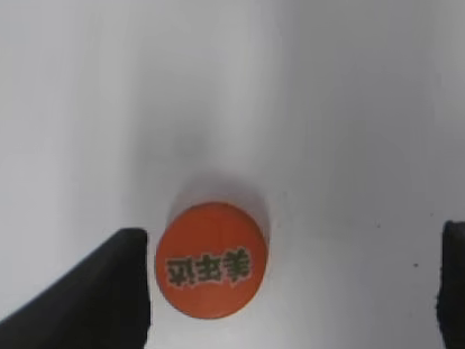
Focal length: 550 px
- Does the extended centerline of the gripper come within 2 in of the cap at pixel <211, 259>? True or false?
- true
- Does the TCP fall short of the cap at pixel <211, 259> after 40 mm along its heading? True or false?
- false
